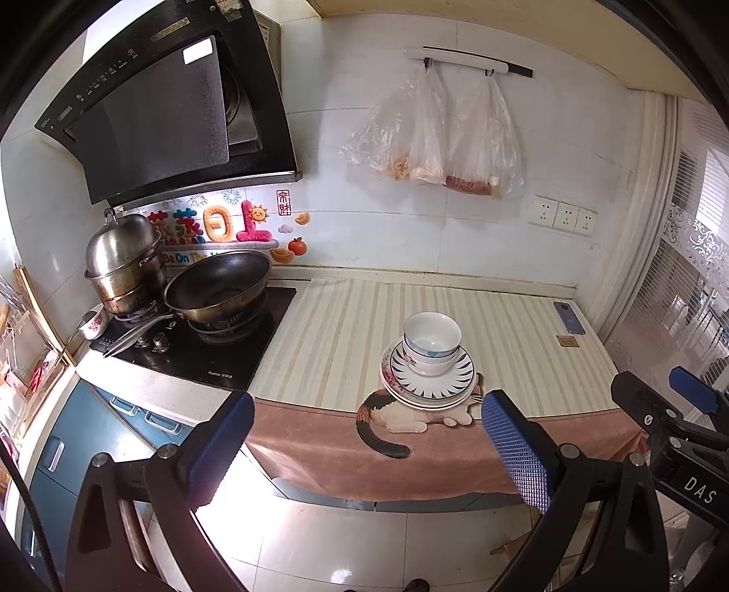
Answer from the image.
Is the striped cream table located at [346, 328] more in the foreground than pixel [305, 249]?
Answer: Yes.
Does pixel [469, 290] lie farther from the camera than pixel [543, 410]?
Answer: Yes.
Work out how far pixel [285, 401] is from the camera's viewpoint. I need it in centimetres. Roughly is fine. Leave out the unit.
Answer: 54
At what distance from the camera does pixel [286, 73] appear? I need it in centimetres. Roughly is fine. Leave out the unit.
Answer: 51
